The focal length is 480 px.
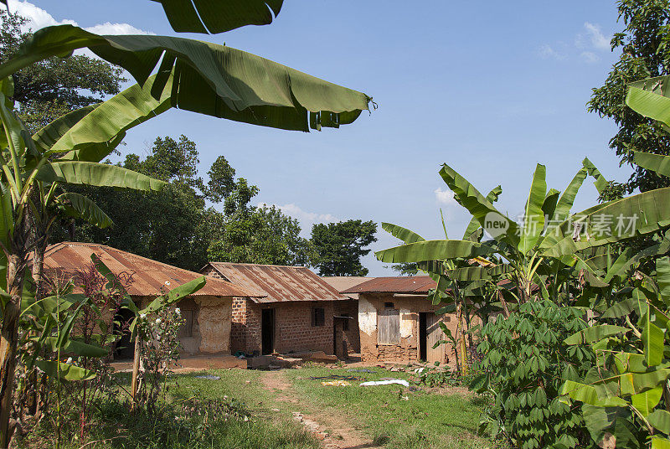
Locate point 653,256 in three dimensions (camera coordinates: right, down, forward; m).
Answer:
(5.20, 0.53, 7.85)

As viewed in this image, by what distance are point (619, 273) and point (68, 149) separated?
7202 millimetres

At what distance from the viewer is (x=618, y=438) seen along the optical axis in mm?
4449

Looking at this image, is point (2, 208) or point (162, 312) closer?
point (2, 208)

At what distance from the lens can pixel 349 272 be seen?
1576 inches

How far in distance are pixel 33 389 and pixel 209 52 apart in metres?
4.44

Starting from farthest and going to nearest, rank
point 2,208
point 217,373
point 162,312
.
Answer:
point 217,373, point 162,312, point 2,208

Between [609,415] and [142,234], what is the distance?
21412 millimetres

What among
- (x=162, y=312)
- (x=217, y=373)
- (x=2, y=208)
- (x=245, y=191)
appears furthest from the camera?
(x=245, y=191)

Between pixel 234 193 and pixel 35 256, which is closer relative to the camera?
pixel 35 256

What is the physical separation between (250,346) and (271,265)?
502 centimetres

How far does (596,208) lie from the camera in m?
6.45

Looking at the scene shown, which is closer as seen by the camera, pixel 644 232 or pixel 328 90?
pixel 328 90

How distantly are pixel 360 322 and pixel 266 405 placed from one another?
1154 cm

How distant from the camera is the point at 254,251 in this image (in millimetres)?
25281

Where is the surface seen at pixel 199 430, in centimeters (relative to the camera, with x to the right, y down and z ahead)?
(-162, 247, 576)

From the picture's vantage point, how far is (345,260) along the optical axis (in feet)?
130

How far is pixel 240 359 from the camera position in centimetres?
1541

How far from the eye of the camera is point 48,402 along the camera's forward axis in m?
5.13

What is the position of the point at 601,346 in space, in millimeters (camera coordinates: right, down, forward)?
(2565, 1172, 4629)

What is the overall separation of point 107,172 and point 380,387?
820 centimetres

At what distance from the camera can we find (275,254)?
2598cm

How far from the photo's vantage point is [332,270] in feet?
132
